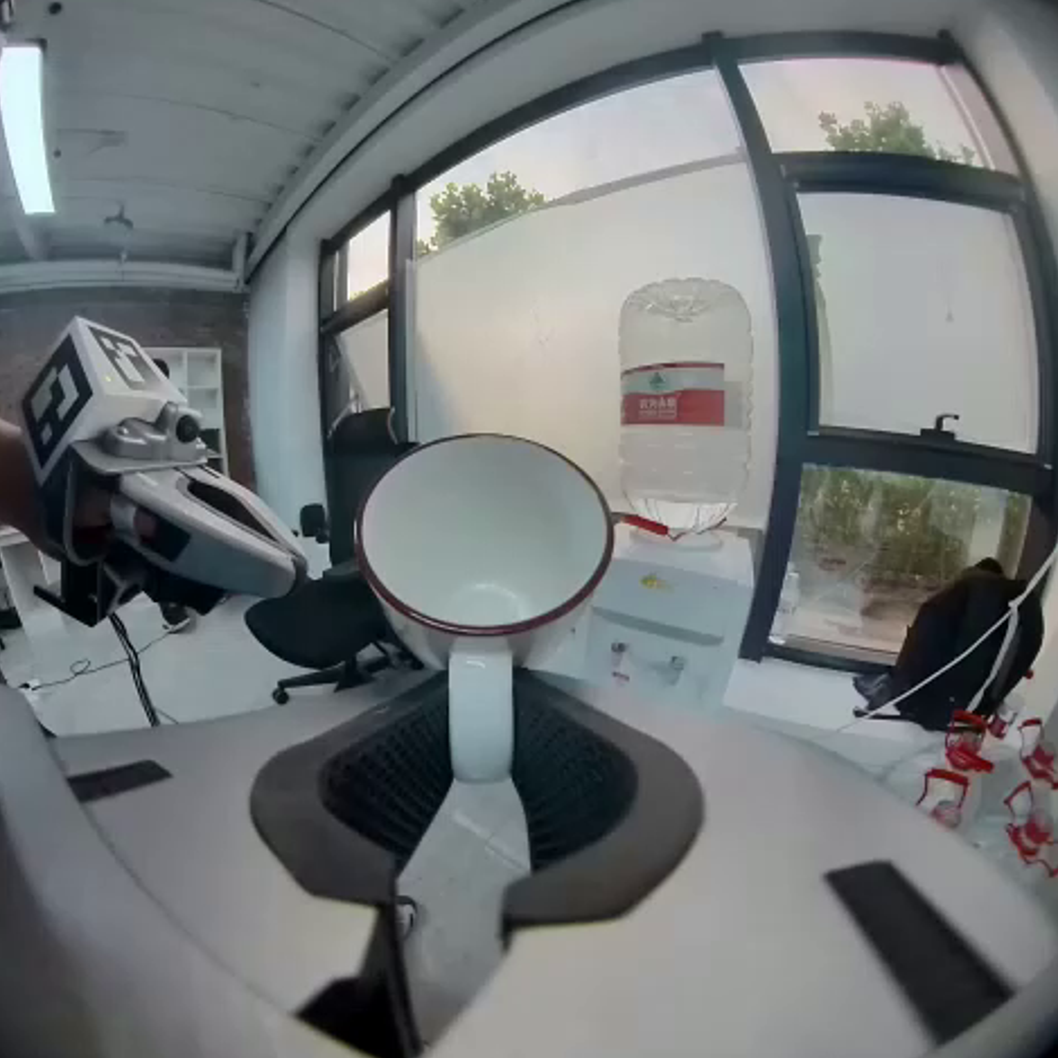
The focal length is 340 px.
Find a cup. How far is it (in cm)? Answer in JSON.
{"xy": [481, 538], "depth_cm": 11.9}
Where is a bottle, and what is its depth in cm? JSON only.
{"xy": [686, 348], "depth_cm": 47.9}
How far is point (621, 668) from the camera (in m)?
0.625
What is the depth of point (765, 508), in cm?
88.4
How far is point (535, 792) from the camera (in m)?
0.079
